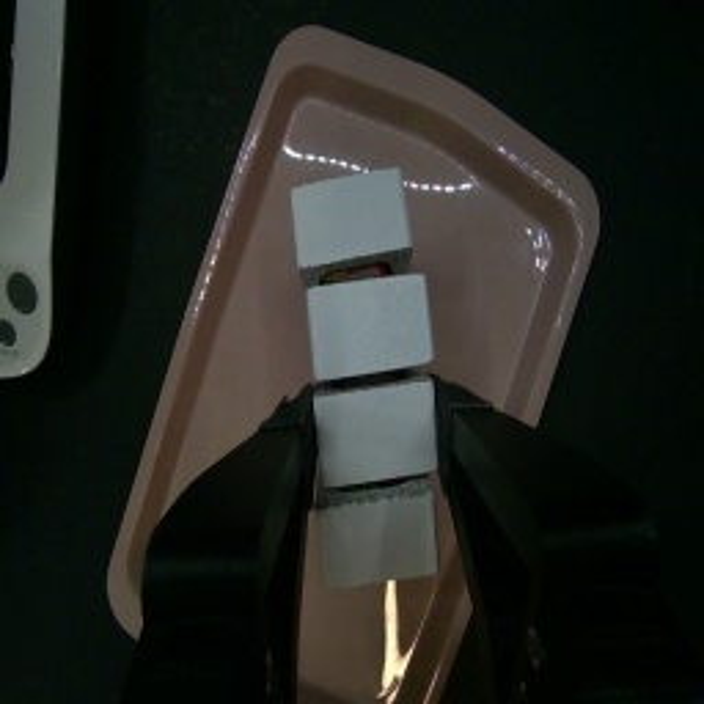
Is distance camera to the salmon-pink plate seen at <510, 235> smaller than 8.1 centimeters? Write 1 for yes and 0 for no.
0
What is the depth value of point <644, 358>? I need it in cm. Tell me briefly.
Roughly 19.3 centimeters.
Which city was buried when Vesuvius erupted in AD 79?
Pompeii was buried by the eruption, along with nearby towns such as Herculaneum.
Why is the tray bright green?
It isn't green; it's pinkish.
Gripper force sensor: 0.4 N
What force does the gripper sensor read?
The gripper force sensor reads 0.4 N.
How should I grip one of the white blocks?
Close the jaws gently on two opposite sides of a single block, keeping clear of its neighbours.
Point <61, 570> is how far from point <457, 48>? I need it in cm. Tell me briefly.
Straight line: 25.6 centimeters.
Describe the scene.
Four whitish blocks sit in a row over a glossy pinkish tray, with dark gripper fingers on either side of the row. The surface around the tray is very dark, and part of a white object with holes shows at the left edge.
Please report the distance between the lens and point <457, 45>. I need it in cm. Tell me briefly.
Its depth is about 19.1 centimeters.
